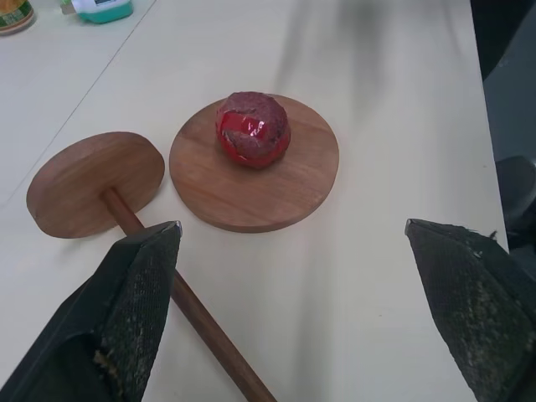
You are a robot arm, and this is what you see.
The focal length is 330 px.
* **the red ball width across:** 0.05 m
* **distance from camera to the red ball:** 0.23 m
